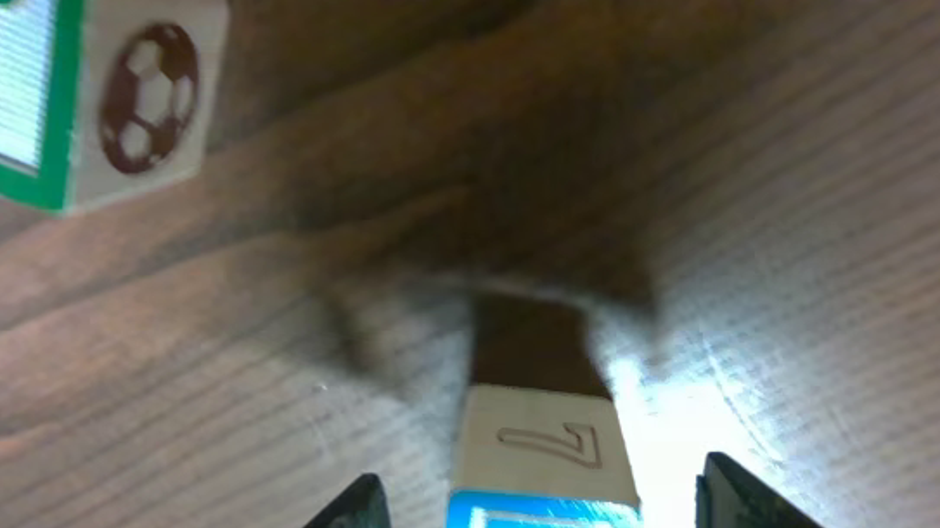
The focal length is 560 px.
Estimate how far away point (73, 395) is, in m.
0.114
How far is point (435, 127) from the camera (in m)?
0.094
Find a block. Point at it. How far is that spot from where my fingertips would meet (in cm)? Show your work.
Where the fingertips would meet: at (526, 513), depth: about 9.5 cm
Block: at (542, 520), depth: about 8.7 cm
Forward = object depth - fingertip depth = 8.7 - 9.5 = -0.8 cm
Right of the fingertips: about 0.2 cm
Down from the fingertips: about -0.2 cm
Straight-line distance = sqrt(forward^2 + right^2 + down^2) = sqrt((-0.8)^2 + 0.2^2 + (-0.2)^2) = 0.8 cm
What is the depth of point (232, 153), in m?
0.095
